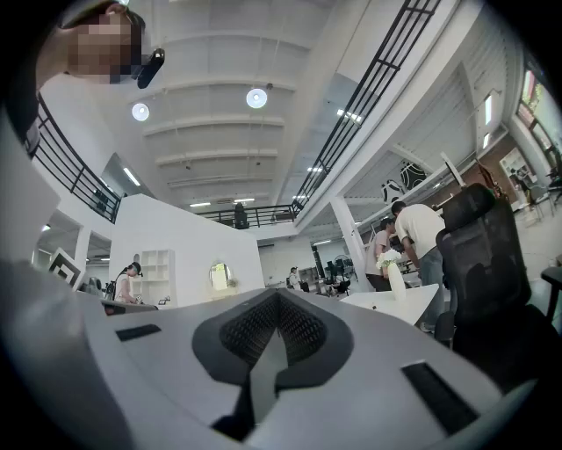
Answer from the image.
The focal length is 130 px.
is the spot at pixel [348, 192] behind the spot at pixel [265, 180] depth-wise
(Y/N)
N
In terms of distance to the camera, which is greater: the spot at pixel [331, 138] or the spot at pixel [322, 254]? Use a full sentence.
Of the spot at pixel [331, 138] and the spot at pixel [322, 254], the camera is farther from the spot at pixel [322, 254].
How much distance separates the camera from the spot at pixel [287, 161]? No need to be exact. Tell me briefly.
The camera depth at the spot at pixel [287, 161] is 5.3m.
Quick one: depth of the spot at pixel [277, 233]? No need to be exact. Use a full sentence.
Relative to the camera, the spot at pixel [277, 233] sits at a depth of 4.9m.
